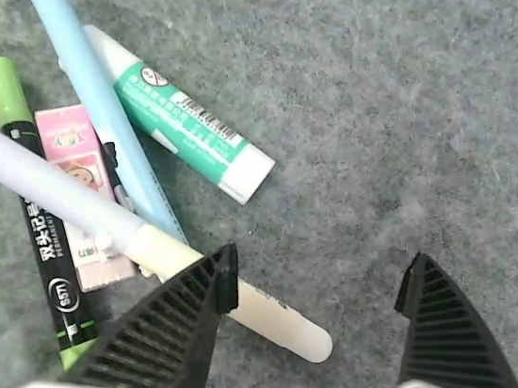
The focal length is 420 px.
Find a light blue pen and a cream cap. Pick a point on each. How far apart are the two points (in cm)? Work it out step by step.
Light blue pen: at (95, 97), depth ≈ 13.9 cm
Cream cap: at (280, 325), depth ≈ 13.7 cm
Offset in the image plane ≈ 9.5 cm
Depth offset = 13.9 - 13.7 = 0.2 cm
Straight-line distance = √(offset in the image plane² + depth offset²) = √(9.5² + 0.2²) = 9.5 cm
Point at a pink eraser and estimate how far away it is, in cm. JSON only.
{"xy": [73, 164], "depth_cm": 13.4}
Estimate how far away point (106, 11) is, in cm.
16.7
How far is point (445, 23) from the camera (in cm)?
20.0
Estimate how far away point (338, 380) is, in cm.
14.9
